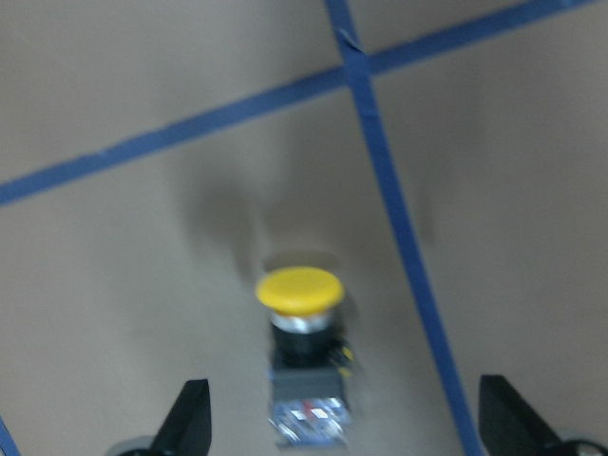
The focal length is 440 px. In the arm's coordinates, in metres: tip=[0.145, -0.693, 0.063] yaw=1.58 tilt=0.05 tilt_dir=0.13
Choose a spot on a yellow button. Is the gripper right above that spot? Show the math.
Yellow button: pixel (296, 292)
Going straight down, the gripper lands at: (333, 338)
Error right in the image: about -0.016 m
Error up in the image: about 0.023 m
Image right, in the arm's axes = (cos(yaw), sin(yaw)) = (cos(1.58), sin(1.58)) = (-0.009, 1.000)
Image up, in the arm's axes = (-sin(yaw), cos(yaw)) = (-1.000, -0.009)
Move = error right * image right + error up * image up = -0.016 * (-0.009, 1.000) + 0.023 * (-1.000, -0.009) = (-0.023, -0.016) m
Target = tip + move = (0.145, -0.693) + (-0.023, -0.016) = (0.122, -0.709) m
Length of the move = sqrt((-0.023)^2 + (-0.016)^2) = 0.028 m
Lined up (within 0.02 m)? 0.028 >= 0.02, so no
